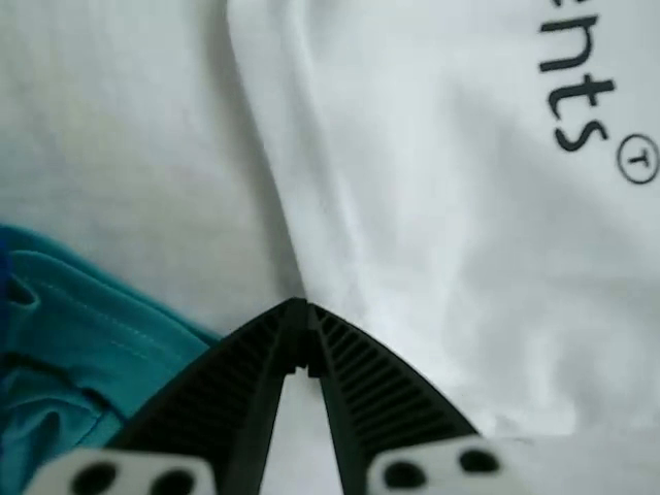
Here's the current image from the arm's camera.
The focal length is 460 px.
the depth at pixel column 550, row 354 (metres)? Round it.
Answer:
I'd say 0.13 m.
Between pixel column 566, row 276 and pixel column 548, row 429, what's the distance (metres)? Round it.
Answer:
Roughly 0.04 m.
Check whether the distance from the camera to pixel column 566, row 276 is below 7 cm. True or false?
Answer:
False.
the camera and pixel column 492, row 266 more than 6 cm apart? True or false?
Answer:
True.
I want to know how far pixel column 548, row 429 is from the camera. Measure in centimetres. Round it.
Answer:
14 cm, roughly.
